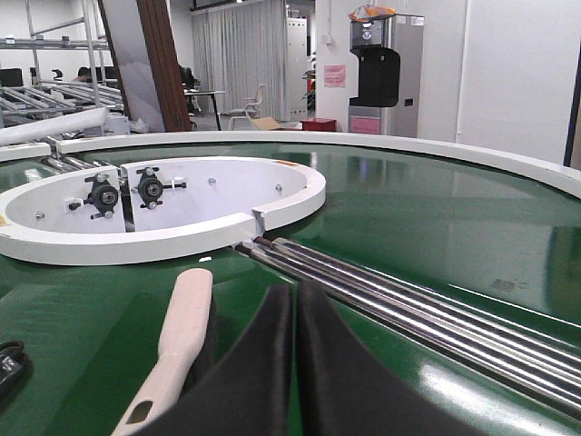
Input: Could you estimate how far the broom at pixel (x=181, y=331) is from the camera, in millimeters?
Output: 364 millimeters.
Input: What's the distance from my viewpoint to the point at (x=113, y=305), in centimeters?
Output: 51.9 centimeters.
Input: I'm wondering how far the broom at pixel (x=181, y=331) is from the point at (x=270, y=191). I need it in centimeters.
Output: 74.9 centimeters.
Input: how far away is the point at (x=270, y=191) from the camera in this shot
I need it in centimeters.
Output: 110.1 centimeters.
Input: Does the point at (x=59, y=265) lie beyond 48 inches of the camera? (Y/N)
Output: N.
